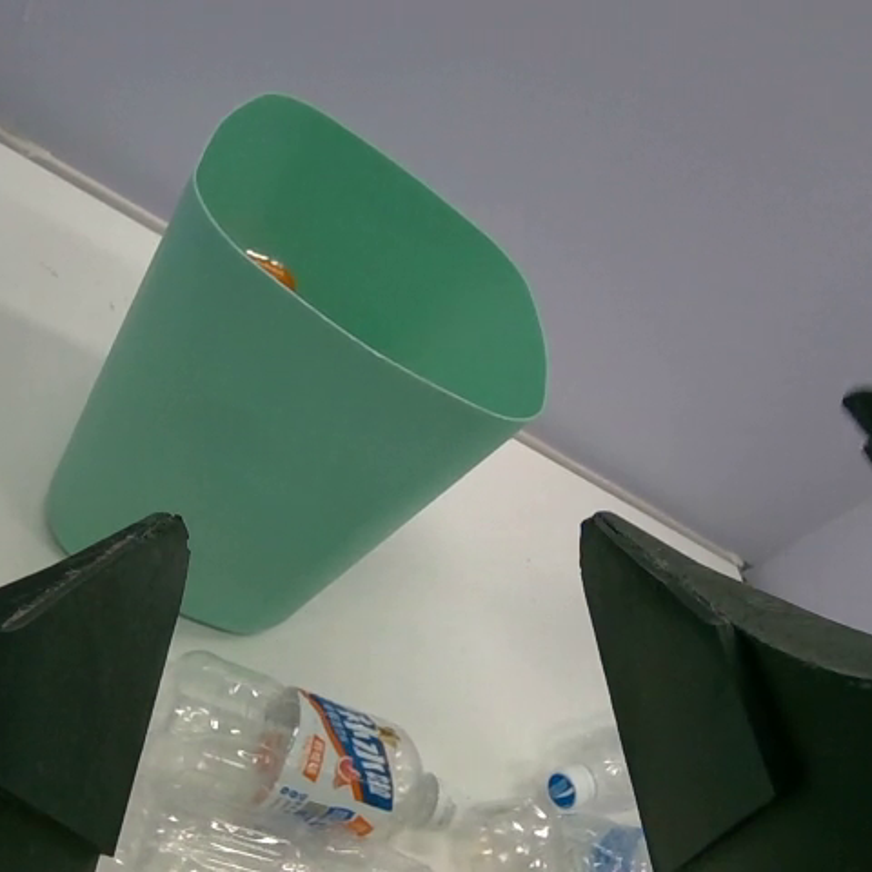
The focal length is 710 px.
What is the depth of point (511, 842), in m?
0.457
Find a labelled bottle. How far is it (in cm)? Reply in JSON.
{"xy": [338, 756], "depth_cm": 39.4}
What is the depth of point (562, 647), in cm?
67.6
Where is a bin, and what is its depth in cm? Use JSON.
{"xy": [317, 402], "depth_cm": 31.6}
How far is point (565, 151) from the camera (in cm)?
68.7
